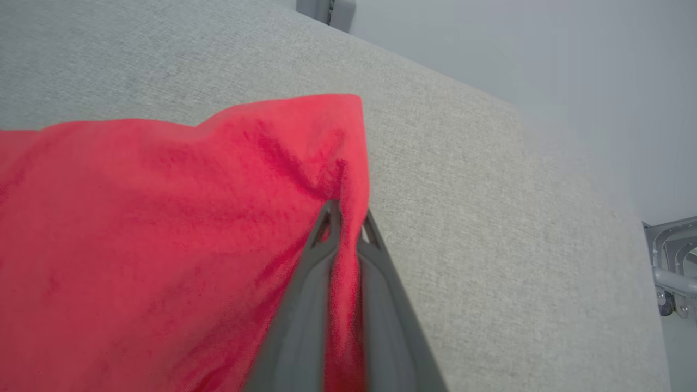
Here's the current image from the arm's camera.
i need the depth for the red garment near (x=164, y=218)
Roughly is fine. Roughly 0.12 m from the viewpoint.
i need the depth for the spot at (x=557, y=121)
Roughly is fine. Roughly 0.53 m from the viewpoint.
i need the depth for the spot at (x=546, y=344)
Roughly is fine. Roughly 0.17 m from the viewpoint.
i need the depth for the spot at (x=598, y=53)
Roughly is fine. Roughly 0.40 m from the viewpoint.
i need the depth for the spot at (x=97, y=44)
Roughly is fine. Roughly 0.17 m from the viewpoint.
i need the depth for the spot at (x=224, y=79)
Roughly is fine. Roughly 0.19 m from the viewpoint.
